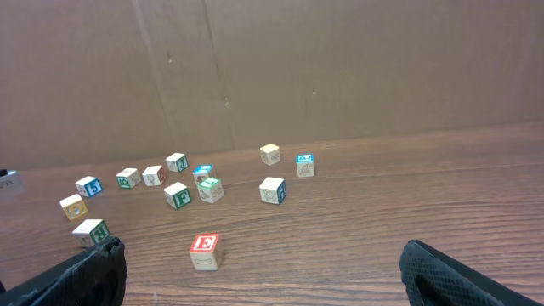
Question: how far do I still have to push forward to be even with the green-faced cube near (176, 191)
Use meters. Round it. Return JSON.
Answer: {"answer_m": 0.31}

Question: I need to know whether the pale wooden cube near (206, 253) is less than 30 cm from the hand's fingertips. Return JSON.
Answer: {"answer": true}

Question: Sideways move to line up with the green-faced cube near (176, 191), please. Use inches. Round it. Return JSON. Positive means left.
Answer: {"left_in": 6}

